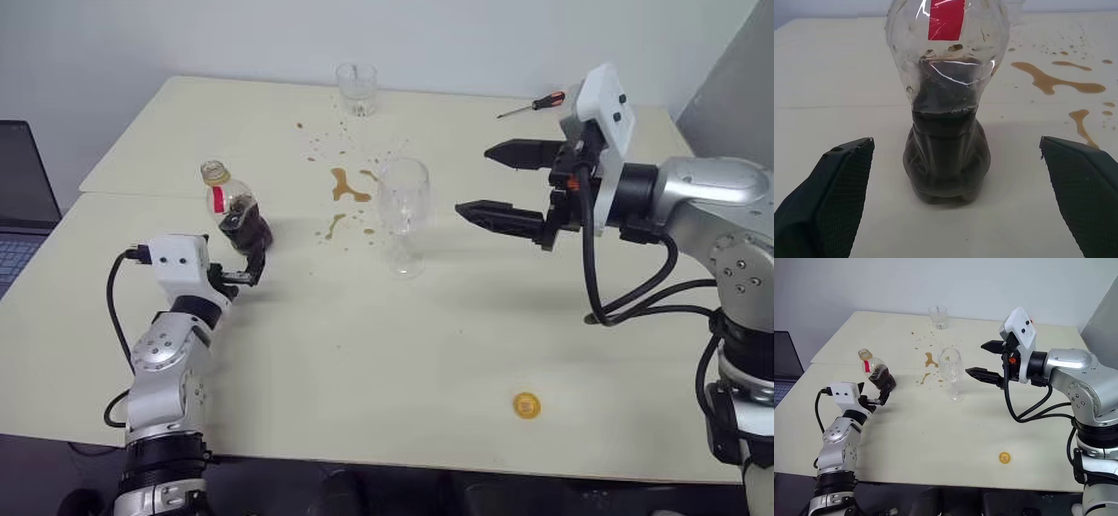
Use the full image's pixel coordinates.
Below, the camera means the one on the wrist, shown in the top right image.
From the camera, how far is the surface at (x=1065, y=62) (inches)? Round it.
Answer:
~13 in
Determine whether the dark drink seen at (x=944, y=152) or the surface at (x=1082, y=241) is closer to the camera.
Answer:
The surface at (x=1082, y=241)
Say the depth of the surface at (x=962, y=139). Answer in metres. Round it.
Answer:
~0.12 m
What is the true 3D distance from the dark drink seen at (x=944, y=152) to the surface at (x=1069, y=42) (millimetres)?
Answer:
~363 mm
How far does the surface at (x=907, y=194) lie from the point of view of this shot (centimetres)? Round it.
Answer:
~16 cm
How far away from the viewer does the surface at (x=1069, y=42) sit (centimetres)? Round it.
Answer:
~39 cm
